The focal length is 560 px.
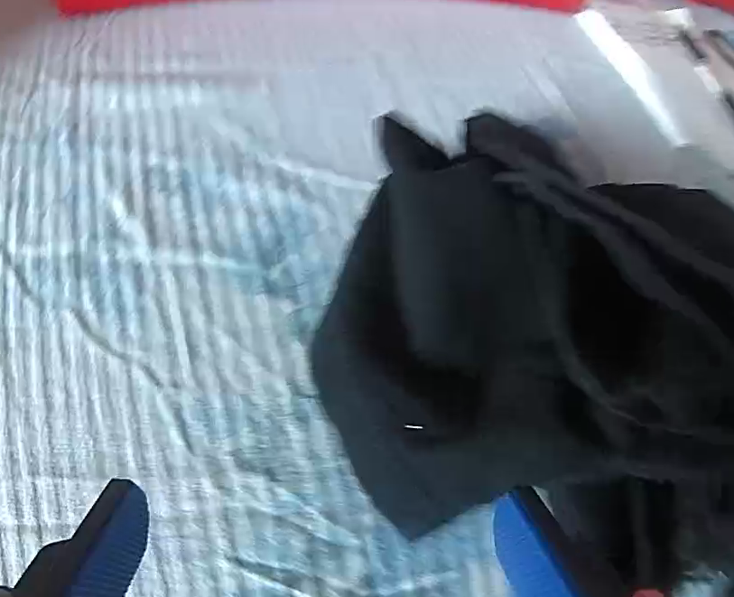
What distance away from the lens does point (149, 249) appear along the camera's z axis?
0.217 meters

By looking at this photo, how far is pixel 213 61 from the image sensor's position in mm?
272

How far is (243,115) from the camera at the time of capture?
0.258 meters

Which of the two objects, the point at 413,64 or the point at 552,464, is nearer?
the point at 552,464

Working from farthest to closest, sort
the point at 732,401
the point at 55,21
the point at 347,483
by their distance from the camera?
the point at 55,21 > the point at 347,483 > the point at 732,401

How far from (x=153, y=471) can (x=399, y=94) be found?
0.223 meters

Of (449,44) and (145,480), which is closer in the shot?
(145,480)

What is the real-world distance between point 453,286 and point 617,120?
23.5cm

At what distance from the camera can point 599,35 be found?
0.363 metres

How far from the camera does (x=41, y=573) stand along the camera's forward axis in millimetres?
67

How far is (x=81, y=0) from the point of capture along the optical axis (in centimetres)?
26.0

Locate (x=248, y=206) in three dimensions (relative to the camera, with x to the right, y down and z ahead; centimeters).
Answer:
(-5.1, -4.1, 23.5)

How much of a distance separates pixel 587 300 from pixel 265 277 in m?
0.124

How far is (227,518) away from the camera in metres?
0.177

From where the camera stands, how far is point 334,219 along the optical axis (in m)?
0.241

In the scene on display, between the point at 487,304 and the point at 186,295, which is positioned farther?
the point at 186,295

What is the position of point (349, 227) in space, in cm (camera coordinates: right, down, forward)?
(-0.7, -3.1, 24.0)

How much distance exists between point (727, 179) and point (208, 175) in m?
0.337

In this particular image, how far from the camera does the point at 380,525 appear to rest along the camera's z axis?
187mm

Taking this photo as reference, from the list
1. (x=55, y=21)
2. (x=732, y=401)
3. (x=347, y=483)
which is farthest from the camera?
(x=55, y=21)

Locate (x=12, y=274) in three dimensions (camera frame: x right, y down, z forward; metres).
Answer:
(-0.149, -0.013, 0.199)

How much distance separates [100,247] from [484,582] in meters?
0.205

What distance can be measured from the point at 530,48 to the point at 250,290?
0.841 feet
